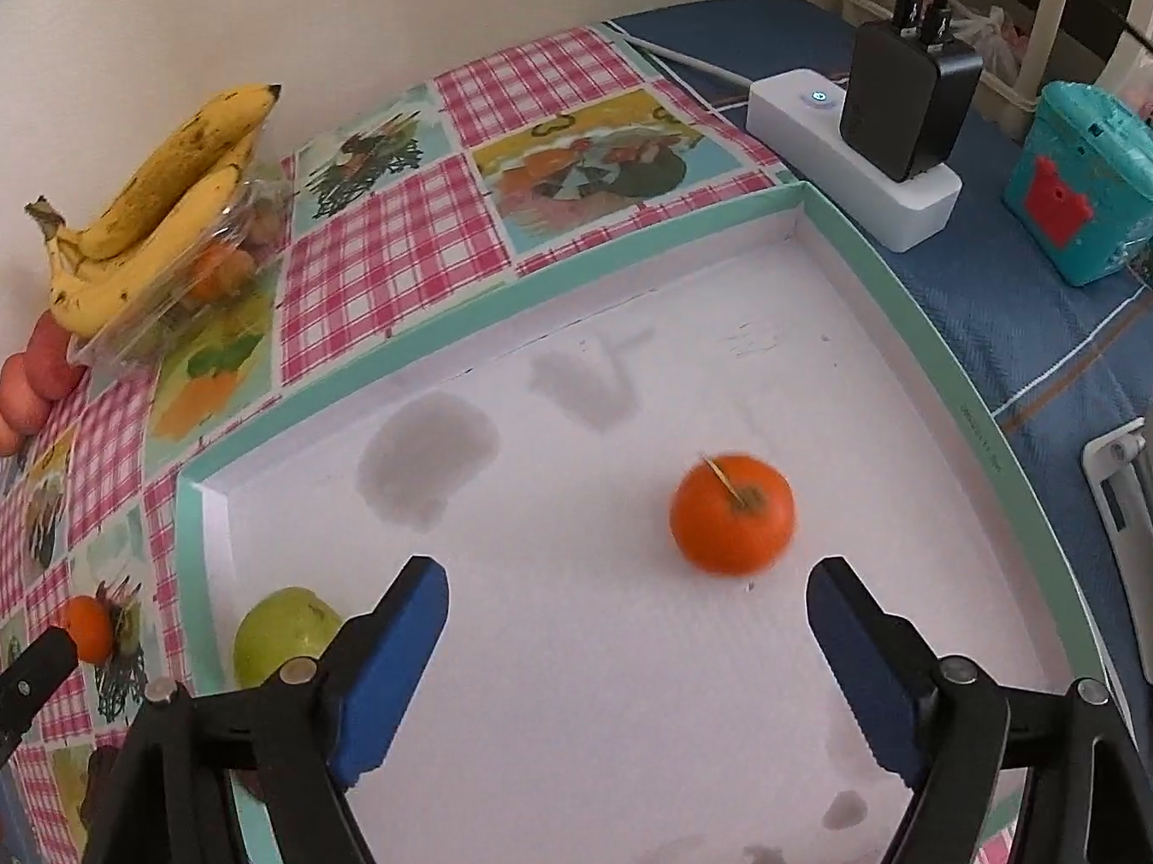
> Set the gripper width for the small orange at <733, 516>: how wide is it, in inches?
1.4 in
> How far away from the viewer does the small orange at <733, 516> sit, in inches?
5.3 in
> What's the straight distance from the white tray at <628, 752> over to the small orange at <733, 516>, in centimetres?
8.1 cm
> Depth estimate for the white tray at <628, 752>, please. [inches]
5.4 in
